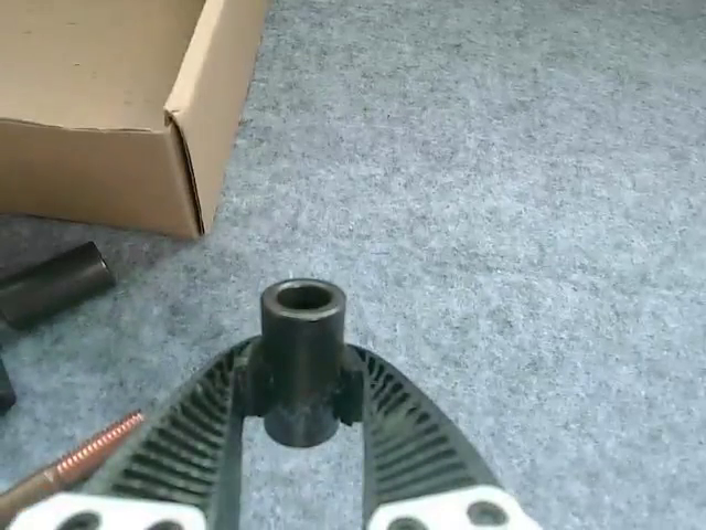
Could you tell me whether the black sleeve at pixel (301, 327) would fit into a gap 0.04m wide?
yes

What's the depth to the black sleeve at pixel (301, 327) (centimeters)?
10.3cm

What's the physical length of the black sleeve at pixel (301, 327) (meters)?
0.038m

